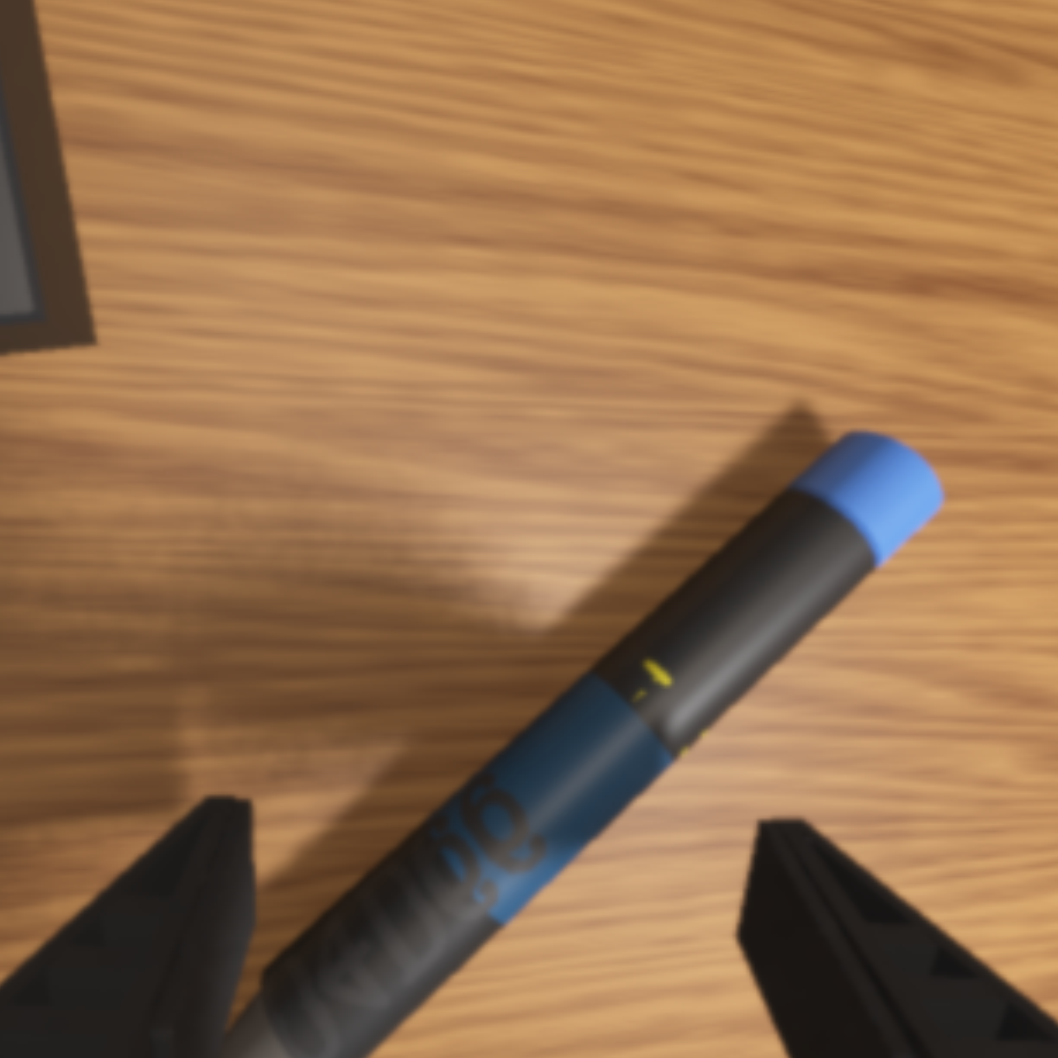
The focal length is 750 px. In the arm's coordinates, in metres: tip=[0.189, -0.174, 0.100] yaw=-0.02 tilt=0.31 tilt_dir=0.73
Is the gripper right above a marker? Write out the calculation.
Marker: pixel (561, 783)
Where the gripper would land: (474, 820)
Offset right in the image ≈ 0.011 m
Offset up in the image ≈ 0.005 m
Image right, in the arm's axes = (cos(yaw), sin(yaw)) = (cos(-0.02), sin(-0.02)) = (1.000, -0.020)
Image up, in the arm's axes = (-sin(yaw), cos(yaw)) = (0.020, 1.000)
Move = offset right × image right + offset up × image up = 0.011 × (1.000, -0.020) + 0.005 × (0.020, 1.000) = (0.011, 0.005) m
Goal = tip + move = (0.189, -0.174) + (0.011, 0.005) = (0.200, -0.169) m
Length of the move = √(0.011² + 0.005²) = 0.012 m
Lined up (within 0.02 m)? 0.012 < 0.02, so yes
